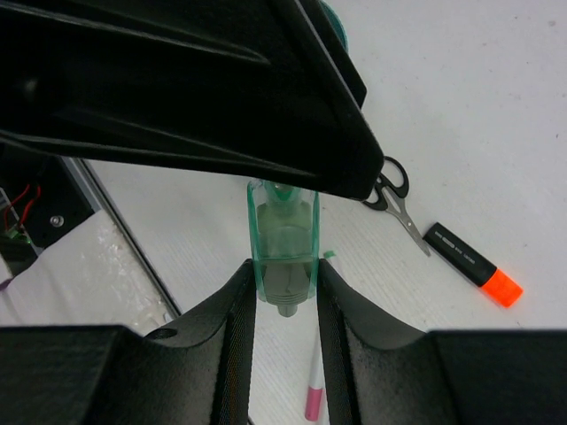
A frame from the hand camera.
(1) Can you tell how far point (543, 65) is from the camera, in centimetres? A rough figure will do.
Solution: 40 cm
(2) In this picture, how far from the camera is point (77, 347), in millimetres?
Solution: 33 mm
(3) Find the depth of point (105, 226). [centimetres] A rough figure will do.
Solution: 38 cm
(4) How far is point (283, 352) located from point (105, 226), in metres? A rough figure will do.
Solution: 0.24 m
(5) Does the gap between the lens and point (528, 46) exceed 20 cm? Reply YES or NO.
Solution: YES
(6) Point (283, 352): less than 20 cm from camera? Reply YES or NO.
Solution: NO
